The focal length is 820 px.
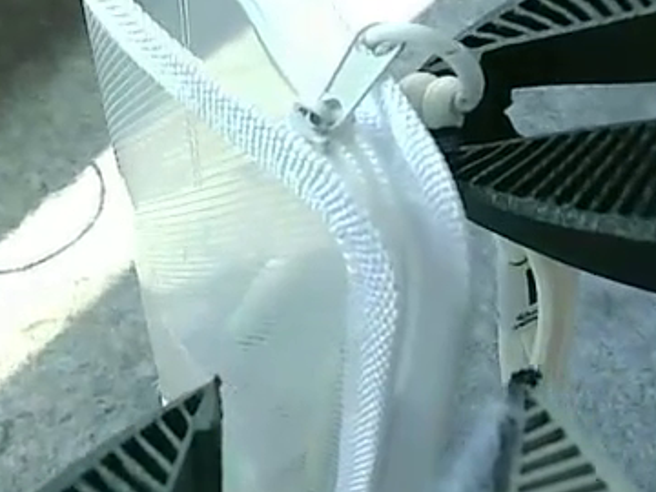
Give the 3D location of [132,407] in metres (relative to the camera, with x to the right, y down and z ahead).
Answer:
(-0.082, 0.067, 0.336)

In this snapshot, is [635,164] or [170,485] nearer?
[170,485]

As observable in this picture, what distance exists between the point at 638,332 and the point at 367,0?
10.25 inches

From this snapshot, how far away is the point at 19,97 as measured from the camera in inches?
18.62

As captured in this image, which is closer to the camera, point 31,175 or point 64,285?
point 64,285

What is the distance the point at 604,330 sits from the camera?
1.138 feet

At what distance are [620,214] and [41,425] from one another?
271mm

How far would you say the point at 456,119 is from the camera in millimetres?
182

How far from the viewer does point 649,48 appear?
16.1 centimetres

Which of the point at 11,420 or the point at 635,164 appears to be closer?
the point at 635,164

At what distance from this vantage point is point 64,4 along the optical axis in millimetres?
531

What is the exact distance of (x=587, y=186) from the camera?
140mm

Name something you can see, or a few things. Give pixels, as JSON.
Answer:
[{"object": "pouch", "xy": [265, 297]}]

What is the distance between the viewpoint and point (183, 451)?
0.114 meters

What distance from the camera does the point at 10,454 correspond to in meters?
0.325

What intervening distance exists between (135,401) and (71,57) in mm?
250

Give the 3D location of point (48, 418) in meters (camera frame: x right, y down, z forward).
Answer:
(-0.118, 0.072, 0.335)

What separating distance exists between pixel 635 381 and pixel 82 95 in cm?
32.6
